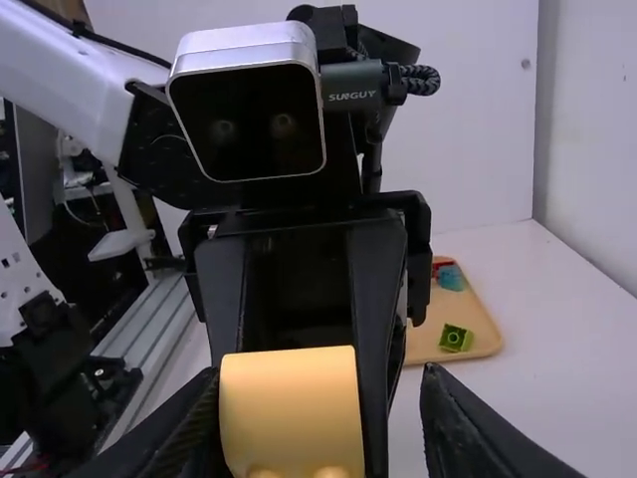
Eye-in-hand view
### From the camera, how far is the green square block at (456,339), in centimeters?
approx. 50 cm

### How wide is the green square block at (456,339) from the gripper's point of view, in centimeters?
approx. 4 cm

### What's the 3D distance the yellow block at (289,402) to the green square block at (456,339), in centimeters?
approx. 47 cm

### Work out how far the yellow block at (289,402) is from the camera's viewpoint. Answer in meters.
approx. 0.08 m

